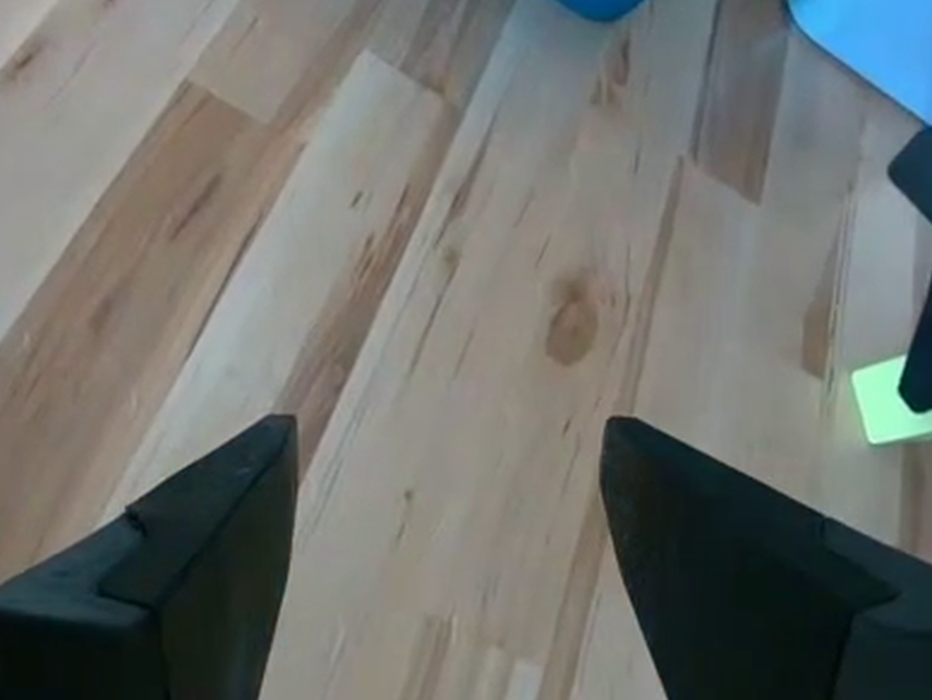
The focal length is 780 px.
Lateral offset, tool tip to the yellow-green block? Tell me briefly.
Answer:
Should be 182mm to the right.
